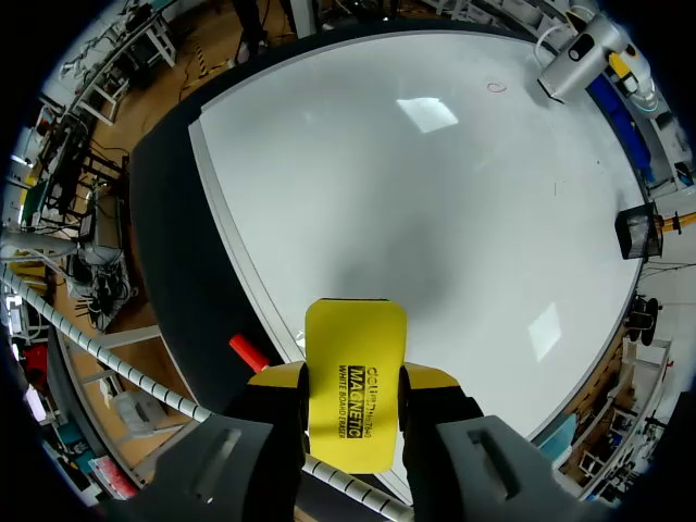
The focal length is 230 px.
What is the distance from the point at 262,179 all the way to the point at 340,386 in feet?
0.583

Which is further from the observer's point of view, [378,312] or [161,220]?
[161,220]

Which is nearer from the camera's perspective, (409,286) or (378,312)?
(378,312)

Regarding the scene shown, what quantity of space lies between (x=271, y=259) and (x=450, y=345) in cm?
16.6

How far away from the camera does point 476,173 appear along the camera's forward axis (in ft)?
0.608

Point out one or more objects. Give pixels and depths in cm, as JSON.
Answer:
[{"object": "yellow eraser", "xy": [355, 359], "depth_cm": 9.7}]

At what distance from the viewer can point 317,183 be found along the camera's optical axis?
0.605ft

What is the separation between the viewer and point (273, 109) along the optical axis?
0.191 m

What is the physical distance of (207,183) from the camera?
0.185 metres

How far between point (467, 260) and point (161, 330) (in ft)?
1.034

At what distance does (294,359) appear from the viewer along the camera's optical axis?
0.174m

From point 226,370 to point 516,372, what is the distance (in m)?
0.284

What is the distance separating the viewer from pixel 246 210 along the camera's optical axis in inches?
7.20

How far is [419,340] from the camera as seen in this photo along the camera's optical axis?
175 mm

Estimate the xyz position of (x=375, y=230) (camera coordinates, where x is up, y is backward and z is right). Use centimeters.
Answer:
(2.9, -18.1, 1.8)

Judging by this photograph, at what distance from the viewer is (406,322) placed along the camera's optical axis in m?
0.101

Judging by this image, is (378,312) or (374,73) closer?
(378,312)

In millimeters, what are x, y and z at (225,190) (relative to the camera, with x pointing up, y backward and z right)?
(71, -185, -121)
